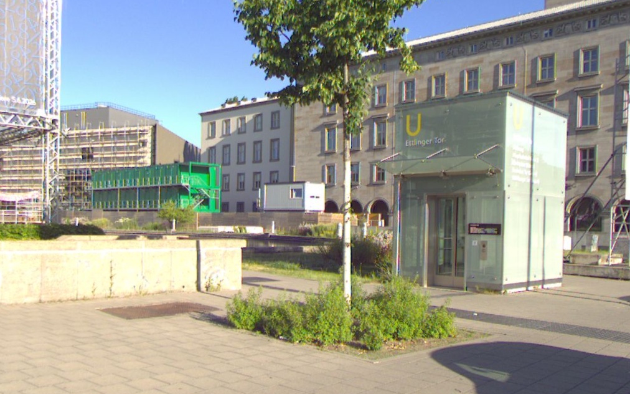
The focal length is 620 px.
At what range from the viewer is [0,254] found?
8.48 metres

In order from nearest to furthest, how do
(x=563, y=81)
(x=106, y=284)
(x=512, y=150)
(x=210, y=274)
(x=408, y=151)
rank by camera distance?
(x=106, y=284)
(x=210, y=274)
(x=512, y=150)
(x=408, y=151)
(x=563, y=81)

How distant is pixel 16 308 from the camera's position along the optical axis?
26.6 ft

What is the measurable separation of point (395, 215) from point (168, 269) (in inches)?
264

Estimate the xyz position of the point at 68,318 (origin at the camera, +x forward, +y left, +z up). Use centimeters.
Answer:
(763, 320, -151)

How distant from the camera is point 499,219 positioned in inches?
551

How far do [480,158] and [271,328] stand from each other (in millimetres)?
7650

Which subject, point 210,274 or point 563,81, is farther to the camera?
point 563,81

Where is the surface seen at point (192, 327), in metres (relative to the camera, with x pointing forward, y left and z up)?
(7.51, 1.54, -1.57)

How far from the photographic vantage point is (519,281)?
47.1ft

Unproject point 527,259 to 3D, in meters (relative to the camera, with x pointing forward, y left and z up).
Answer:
(14.59, -4.73, -1.37)

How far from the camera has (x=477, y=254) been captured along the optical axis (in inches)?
562

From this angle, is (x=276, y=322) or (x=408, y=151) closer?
(x=276, y=322)

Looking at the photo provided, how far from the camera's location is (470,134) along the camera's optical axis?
14.5 m

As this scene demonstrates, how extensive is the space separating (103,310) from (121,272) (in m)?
1.68

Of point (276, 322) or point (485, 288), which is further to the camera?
point (485, 288)

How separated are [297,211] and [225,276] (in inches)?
1962

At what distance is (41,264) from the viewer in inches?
353

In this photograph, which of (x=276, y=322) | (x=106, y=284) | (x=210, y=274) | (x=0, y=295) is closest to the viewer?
(x=276, y=322)

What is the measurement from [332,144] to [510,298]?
65.4 m

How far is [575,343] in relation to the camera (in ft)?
26.1

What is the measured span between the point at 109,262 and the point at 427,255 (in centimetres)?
795

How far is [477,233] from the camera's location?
14.3 m
